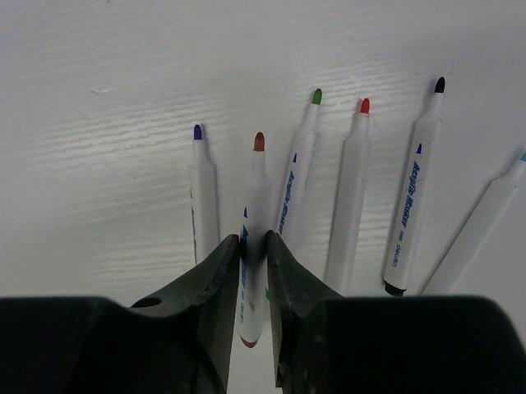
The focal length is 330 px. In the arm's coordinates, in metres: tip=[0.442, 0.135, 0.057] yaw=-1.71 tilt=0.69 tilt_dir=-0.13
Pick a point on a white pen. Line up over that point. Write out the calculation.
White pen: at (428, 127)
Spot straight below the gripper: (253, 241)
Gap right in the image: about 0.086 m
Gap up in the image: about 0.050 m
Image right, in the arm's axes = (cos(yaw), sin(yaw)) = (cos(-1.71), sin(-1.71)) = (-0.139, -0.990)
Image up, in the arm's axes = (-sin(yaw), cos(yaw)) = (0.990, -0.139)
Move = gap right * image right + gap up * image up = 0.086 * (-0.139, -0.990) + 0.050 * (0.990, -0.139) = (0.038, -0.092) m
New position = tip + move = (0.442, 0.135) + (0.038, -0.092) = (0.480, 0.043) m
Length of the move = sqrt(0.038^2 + (-0.092)^2) = 0.100 m
Already lined up (within 0.02 m)? 0.100 >= 0.02, so no
